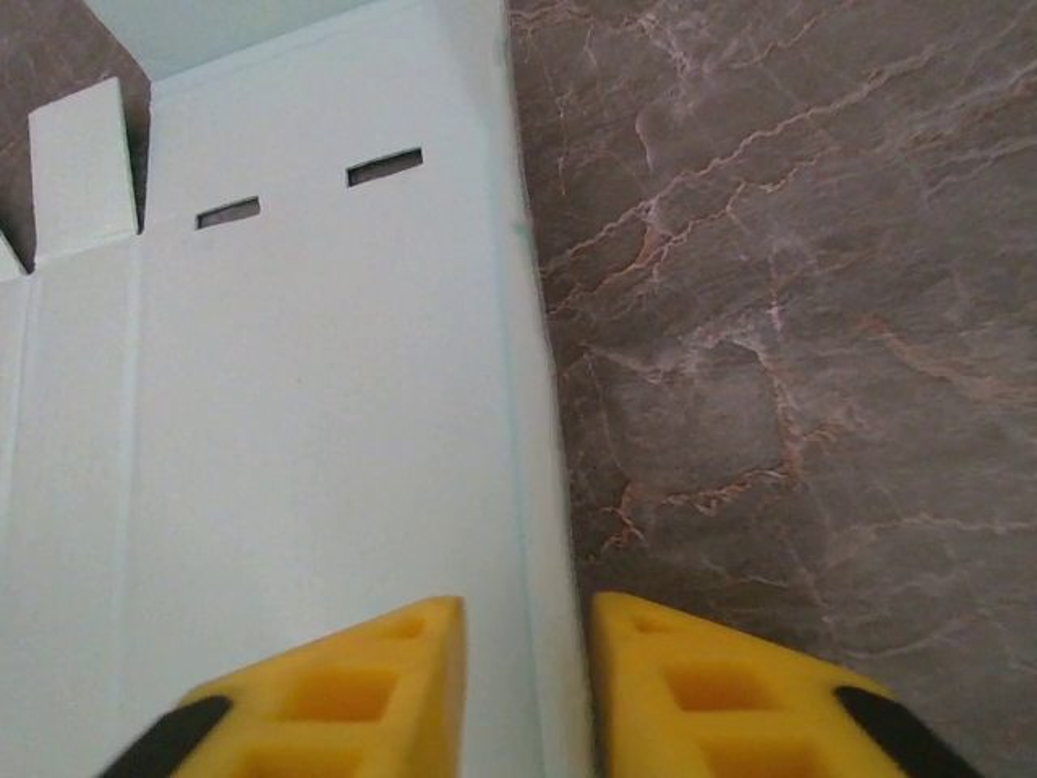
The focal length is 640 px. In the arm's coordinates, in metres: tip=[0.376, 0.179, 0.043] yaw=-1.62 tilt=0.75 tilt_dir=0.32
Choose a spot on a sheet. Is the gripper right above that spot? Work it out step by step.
Sheet: pixel (308, 422)
Spot straight below the gripper: (566, 606)
Gap right in the image ≈ -0.057 m
Gap up in the image ≈ 0.036 m
Image right, in the arm's axes = (cos(yaw), sin(yaw)) = (cos(-1.62), sin(-1.62)) = (-0.049, -0.999)
Image up, in the arm's axes = (-sin(yaw), cos(yaw)) = (0.999, -0.049)
Move = gap right × image right + gap up × image up = -0.057 × (-0.049, -0.999) + 0.036 × (0.999, -0.049) = (0.039, 0.055) m
Target = tip + move = (0.376, 0.179) + (0.039, 0.055) = (0.415, 0.234) m
Distance to move = √(0.039² + 0.055²) = 0.067 m
Lined up (within 0.02 m)? 0.067 ≥ 0.02, so no
